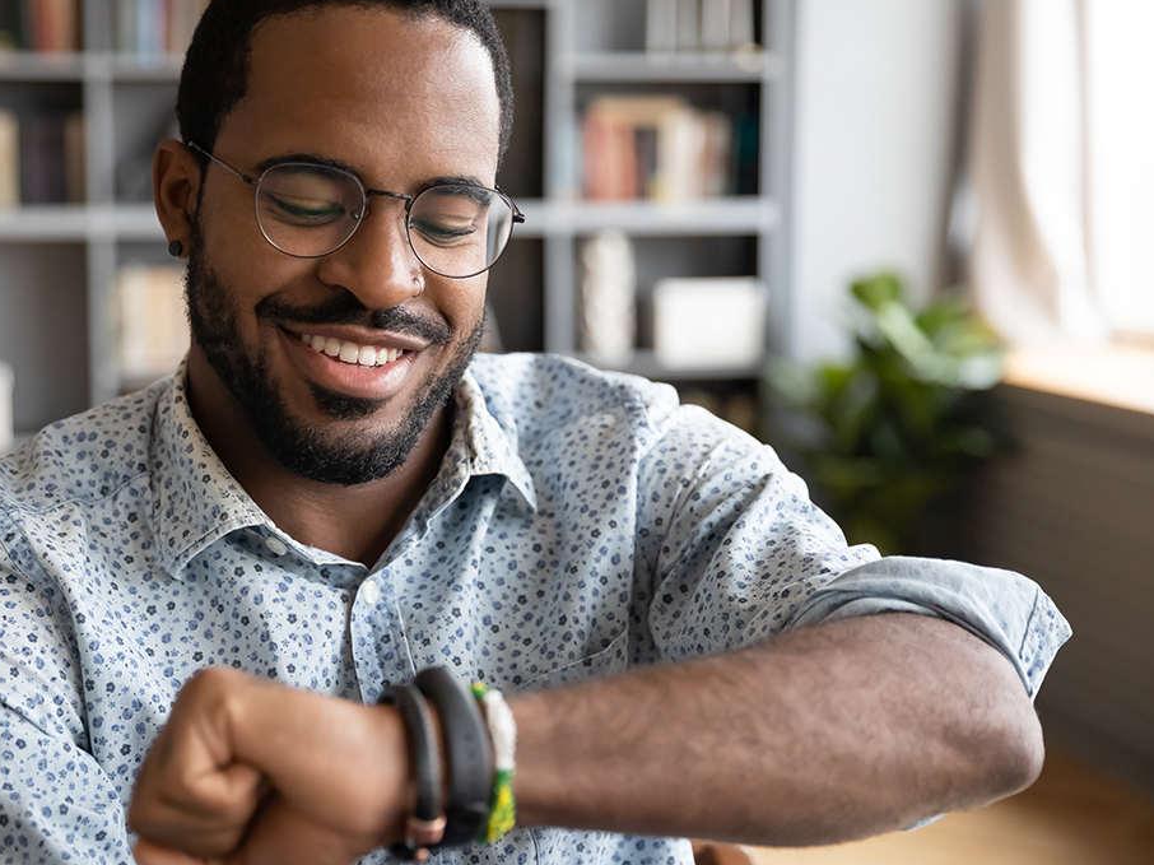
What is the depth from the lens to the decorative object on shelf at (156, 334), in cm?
397.7
